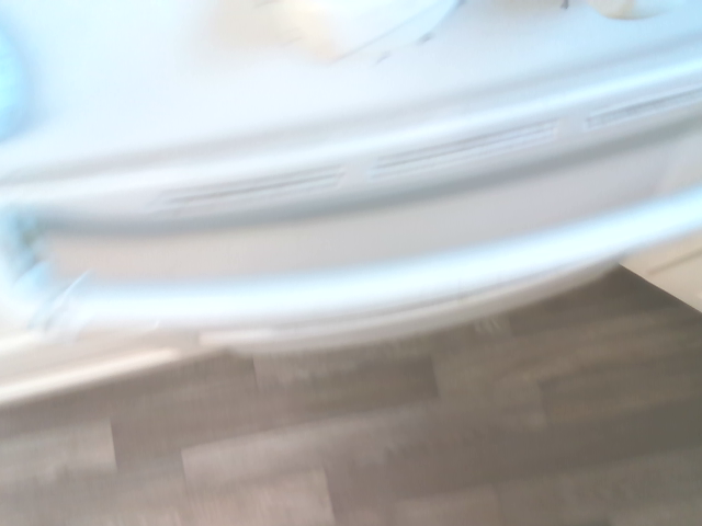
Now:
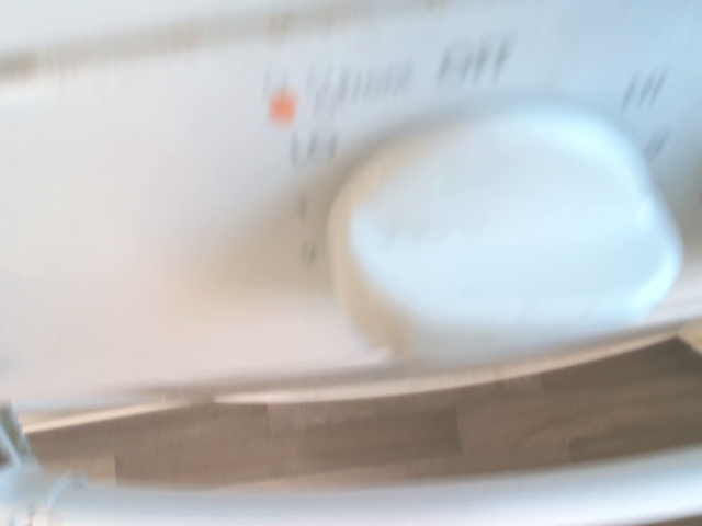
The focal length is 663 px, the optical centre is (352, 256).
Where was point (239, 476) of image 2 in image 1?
[231, 431]
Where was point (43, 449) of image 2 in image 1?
[41, 418]
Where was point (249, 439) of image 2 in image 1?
[238, 397]
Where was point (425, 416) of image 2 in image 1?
[403, 366]
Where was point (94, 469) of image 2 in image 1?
[92, 433]
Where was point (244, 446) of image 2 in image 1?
[233, 403]
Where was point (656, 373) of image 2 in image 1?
[615, 313]
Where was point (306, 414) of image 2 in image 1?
[291, 370]
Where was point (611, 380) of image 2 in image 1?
[574, 322]
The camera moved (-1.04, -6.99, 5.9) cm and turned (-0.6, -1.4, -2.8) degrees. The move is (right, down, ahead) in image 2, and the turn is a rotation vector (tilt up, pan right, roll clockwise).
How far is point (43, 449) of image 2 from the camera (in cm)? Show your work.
Match in image 1: (41, 418)
Lens distortion: small
With the camera's turn undone = (41, 418) rotated by (0.6, 1.4, 2.8) degrees = (54, 394)
Disparity in y = 394 - 449 = -55 px
Pixels from centre = 394 - 256 = 138 px
Depth = (focal length * move down - pixels from centre * move ahead) / disparity = (663 * (-6.99) - 138 * 5.9) / (-55) = (-4634.37 - 814.2) / (-55) = -5448.57 / (-55) = 99.1 cm
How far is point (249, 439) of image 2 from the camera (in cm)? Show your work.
Match in image 1: (238, 397)
Lens distortion: small
With the camera's turn undone = (238, 397) rotated by (0.6, 1.4, 2.8) degrees = (248, 384)
Disparity in y = 384 - 439 = -55 px
Pixels from centre = 384 - 256 = 128 px
Depth = (focal length * move down - pixels from centre * move ahead) / disparity = (663 * (-6.99) - 128 * 5.9) / (-55) = (-4634.37 - 755.2) / (-55) = -5389.57 / (-55) = 98.0 cm
